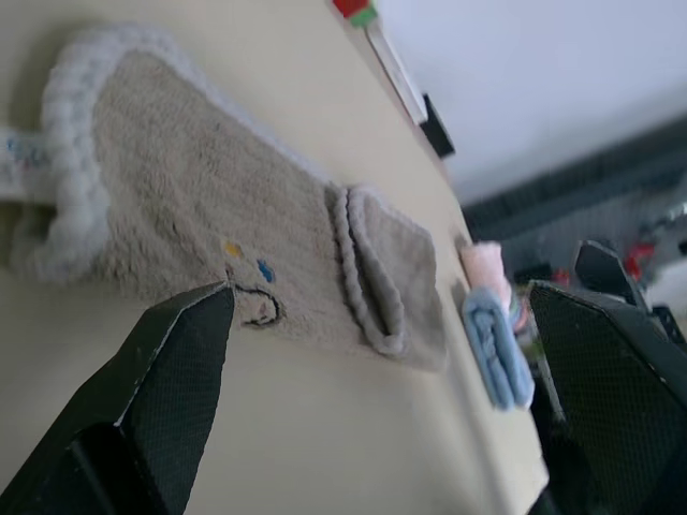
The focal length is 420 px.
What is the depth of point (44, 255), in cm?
9.9
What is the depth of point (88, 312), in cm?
10.3
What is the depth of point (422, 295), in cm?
34.3
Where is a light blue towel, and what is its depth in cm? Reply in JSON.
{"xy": [505, 369], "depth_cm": 53.7}
